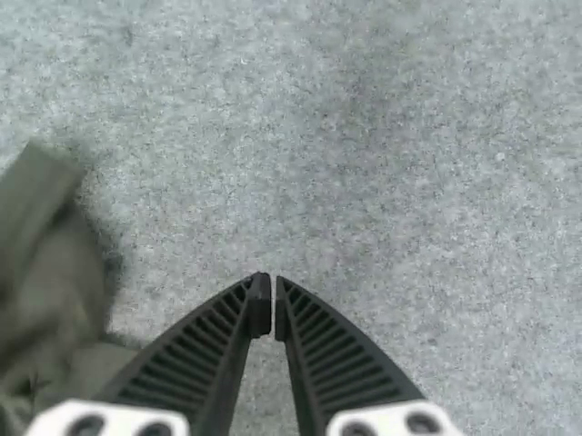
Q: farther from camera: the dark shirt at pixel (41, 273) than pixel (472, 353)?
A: No
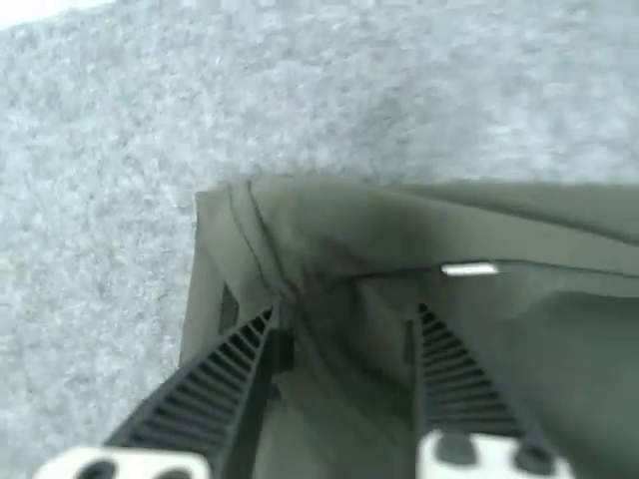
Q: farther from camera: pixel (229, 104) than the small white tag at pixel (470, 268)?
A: Yes
